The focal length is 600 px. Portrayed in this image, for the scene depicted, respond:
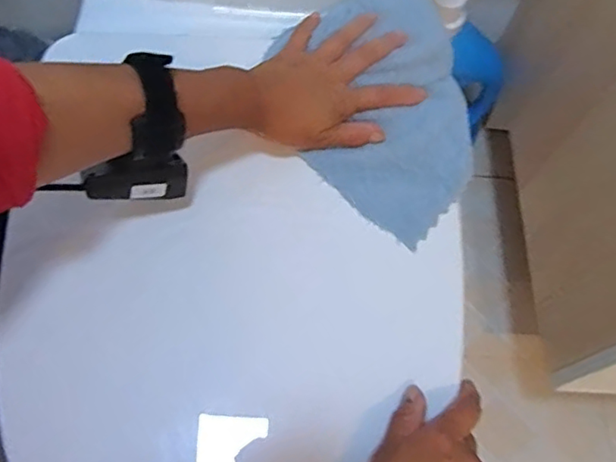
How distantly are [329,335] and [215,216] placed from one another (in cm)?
12.4

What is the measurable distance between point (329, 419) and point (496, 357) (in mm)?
549

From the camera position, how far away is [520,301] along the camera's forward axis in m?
0.921

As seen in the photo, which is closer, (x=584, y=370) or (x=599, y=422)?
(x=584, y=370)

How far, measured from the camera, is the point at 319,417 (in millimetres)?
414

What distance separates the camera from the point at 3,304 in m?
0.426

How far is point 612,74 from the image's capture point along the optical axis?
1.983 ft

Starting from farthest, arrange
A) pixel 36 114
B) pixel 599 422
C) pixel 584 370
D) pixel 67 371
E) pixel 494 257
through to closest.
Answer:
pixel 494 257 > pixel 599 422 > pixel 584 370 > pixel 67 371 > pixel 36 114

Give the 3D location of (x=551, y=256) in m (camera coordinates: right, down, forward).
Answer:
(0.290, 0.029, 0.719)

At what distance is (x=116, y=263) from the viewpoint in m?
0.445

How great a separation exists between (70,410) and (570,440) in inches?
27.69

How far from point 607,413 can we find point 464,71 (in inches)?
20.32

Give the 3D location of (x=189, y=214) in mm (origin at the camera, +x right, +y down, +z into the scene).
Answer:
(-91, -13, 453)

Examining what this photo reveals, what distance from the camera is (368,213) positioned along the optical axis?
0.462 metres

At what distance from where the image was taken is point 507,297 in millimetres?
924

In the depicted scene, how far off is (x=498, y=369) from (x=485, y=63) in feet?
1.452

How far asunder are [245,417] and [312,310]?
8.8 cm

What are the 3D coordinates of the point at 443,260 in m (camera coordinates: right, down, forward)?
(0.103, 0.022, 0.459)

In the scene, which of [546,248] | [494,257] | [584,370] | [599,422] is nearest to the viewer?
[584,370]

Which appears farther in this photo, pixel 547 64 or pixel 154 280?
pixel 547 64

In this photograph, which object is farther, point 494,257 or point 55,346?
point 494,257

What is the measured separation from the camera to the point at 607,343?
1.979ft

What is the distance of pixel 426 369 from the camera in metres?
0.423
